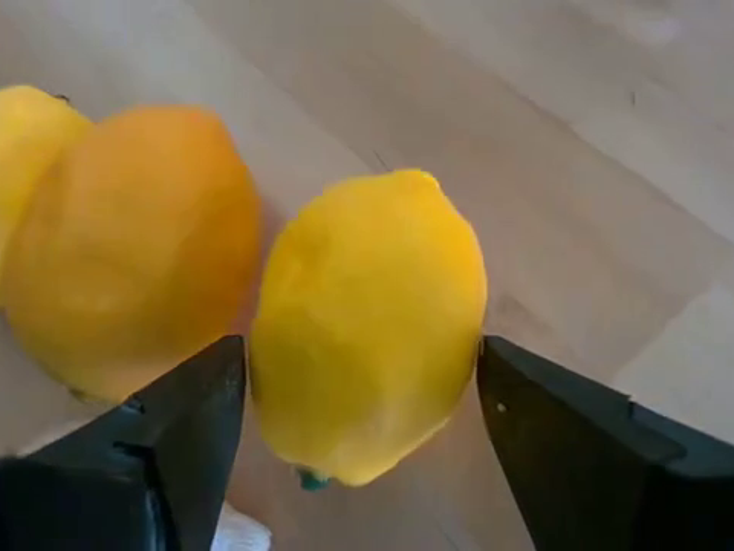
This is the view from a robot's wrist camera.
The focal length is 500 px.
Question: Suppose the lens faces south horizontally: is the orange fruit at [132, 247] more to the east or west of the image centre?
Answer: east

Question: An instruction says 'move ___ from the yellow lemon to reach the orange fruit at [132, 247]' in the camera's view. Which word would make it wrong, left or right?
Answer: right

